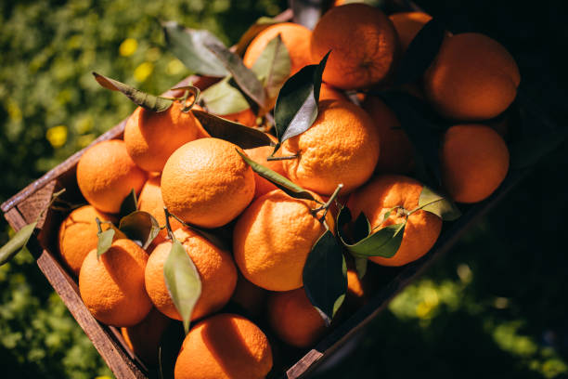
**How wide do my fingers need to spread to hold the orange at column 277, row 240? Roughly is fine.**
approx. 0.07 meters

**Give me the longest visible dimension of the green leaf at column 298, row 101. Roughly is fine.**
approx. 0.09 meters

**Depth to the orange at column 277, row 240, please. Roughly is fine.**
approx. 0.35 meters

